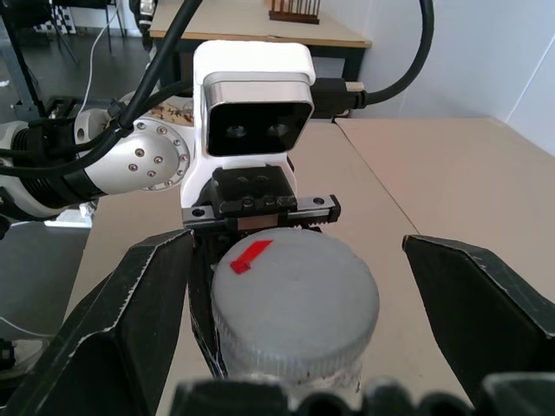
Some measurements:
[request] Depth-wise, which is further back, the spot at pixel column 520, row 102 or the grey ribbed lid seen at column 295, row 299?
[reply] spot at pixel column 520, row 102
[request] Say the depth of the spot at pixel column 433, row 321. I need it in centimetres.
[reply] 8.9
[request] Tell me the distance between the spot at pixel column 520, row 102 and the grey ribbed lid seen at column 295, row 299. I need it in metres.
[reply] 0.823
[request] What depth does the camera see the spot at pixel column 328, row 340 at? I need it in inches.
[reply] 3.2
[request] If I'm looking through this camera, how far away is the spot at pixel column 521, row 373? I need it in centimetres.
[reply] 6.1
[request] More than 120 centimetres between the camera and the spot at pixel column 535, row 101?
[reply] Nope.
